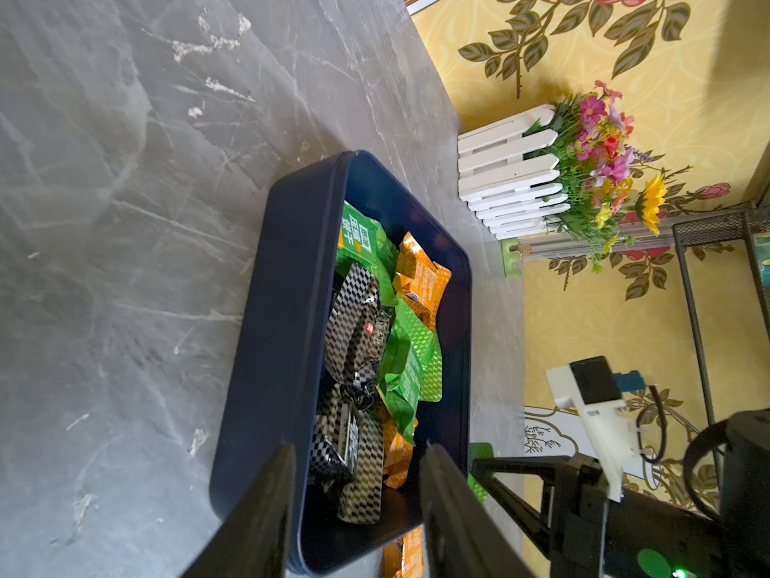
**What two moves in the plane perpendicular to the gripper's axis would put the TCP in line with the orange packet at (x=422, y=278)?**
right 57 millimetres and down 29 millimetres

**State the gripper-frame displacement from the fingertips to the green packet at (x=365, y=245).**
right 9 millimetres, up 8 millimetres and forward 145 millimetres

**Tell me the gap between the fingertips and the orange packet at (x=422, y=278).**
184 millimetres

